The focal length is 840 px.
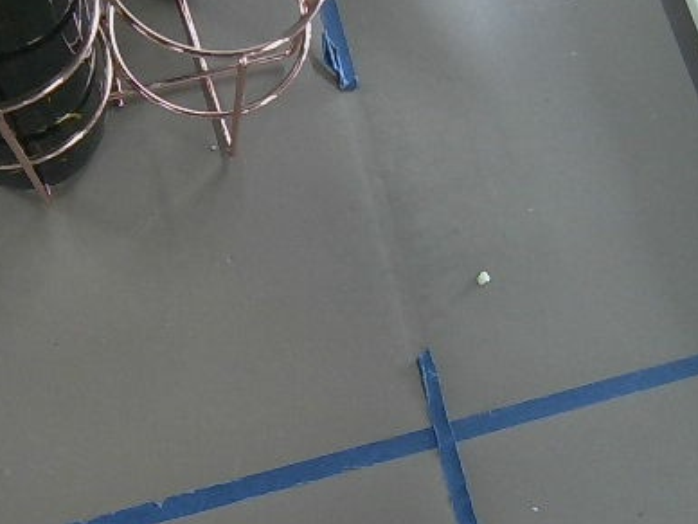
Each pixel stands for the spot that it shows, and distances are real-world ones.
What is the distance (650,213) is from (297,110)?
19.2 cm

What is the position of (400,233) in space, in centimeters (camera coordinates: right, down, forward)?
(2.5, -1.4, 41.5)

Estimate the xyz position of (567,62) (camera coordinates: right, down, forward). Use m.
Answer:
(0.117, -0.108, 0.455)

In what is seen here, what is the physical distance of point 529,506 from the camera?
0.40m

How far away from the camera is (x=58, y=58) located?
0.940 ft

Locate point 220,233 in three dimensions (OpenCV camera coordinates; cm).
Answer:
(-6.1, -1.4, 39.6)

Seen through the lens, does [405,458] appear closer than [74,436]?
No

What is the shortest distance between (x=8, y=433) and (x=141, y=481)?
0.201 ft

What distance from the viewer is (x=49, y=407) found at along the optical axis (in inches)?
14.32

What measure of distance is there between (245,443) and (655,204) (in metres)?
0.25

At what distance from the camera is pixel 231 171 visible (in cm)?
40.3

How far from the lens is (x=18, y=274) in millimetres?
372

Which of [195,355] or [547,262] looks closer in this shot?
[195,355]

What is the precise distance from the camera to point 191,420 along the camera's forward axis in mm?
376

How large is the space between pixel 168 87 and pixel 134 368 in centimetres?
13.7

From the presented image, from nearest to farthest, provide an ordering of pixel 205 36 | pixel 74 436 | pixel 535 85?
1. pixel 74 436
2. pixel 205 36
3. pixel 535 85

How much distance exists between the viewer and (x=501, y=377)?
0.41m

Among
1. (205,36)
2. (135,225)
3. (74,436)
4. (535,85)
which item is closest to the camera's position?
(74,436)

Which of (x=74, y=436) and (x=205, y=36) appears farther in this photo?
(x=205, y=36)

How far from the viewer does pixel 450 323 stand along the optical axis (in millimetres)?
411

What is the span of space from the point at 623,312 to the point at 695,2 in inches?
7.14

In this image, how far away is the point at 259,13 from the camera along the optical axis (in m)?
0.42

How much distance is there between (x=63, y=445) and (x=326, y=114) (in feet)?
0.66
